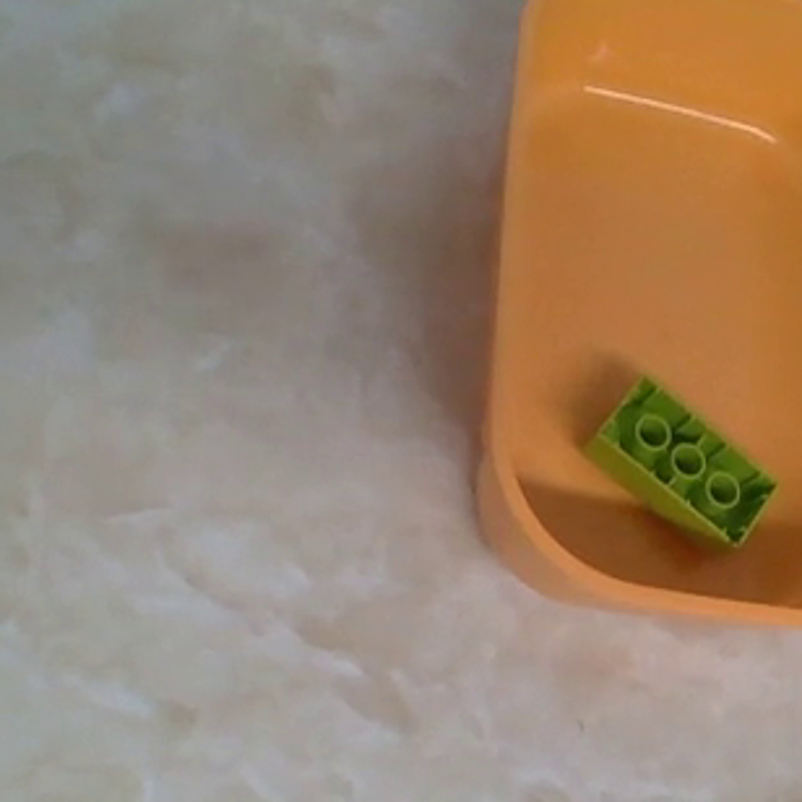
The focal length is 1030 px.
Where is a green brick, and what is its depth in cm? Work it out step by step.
Pixel: (657, 446)
Edges: (612, 412), (754, 526)
Size in pixels = sqrt((754 - 612)^2 + (526 - 412)^2) = 182 px
Physical size ≈ 6.5 cm
Depth = focal length * physical size / size in pixels = 1030 * 6.5 / 182 = 36.8 cm
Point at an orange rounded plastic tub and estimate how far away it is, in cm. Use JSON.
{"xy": [725, 191], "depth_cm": 42.9}
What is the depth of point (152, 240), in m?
0.36
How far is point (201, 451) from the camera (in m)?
0.35
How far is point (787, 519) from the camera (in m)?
0.39
